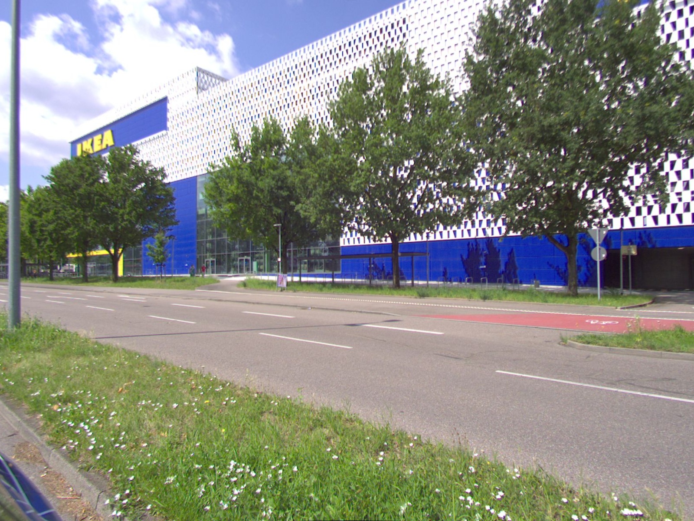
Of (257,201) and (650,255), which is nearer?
(257,201)

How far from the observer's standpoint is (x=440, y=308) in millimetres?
18653

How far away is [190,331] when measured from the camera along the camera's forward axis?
11234mm

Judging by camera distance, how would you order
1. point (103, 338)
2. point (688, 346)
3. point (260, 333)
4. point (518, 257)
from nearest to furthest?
point (688, 346) → point (103, 338) → point (260, 333) → point (518, 257)

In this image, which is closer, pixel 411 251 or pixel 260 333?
pixel 260 333

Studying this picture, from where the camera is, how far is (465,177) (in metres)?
24.1

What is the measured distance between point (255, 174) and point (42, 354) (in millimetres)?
31737

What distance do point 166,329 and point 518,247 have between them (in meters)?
32.7

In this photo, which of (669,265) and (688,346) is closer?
(688,346)

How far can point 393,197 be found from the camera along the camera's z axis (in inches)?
1085

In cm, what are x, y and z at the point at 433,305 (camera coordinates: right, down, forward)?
(395, 200, 1982)

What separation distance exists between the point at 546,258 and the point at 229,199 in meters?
26.0

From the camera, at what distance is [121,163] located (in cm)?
4666

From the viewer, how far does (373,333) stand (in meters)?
11.3

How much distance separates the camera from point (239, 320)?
46.3 feet

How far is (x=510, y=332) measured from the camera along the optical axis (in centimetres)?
1182

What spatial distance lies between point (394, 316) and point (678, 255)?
1341 inches

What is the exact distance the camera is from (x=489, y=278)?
38907 mm

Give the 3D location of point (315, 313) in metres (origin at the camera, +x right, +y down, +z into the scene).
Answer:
(-1.32, 2.12, 17.99)

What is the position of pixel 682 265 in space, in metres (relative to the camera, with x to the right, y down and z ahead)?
(29.02, 0.46, 37.00)

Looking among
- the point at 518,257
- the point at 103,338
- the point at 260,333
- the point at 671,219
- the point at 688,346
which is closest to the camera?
the point at 688,346

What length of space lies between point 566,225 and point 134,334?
72.6ft

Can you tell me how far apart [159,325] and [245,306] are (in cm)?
911
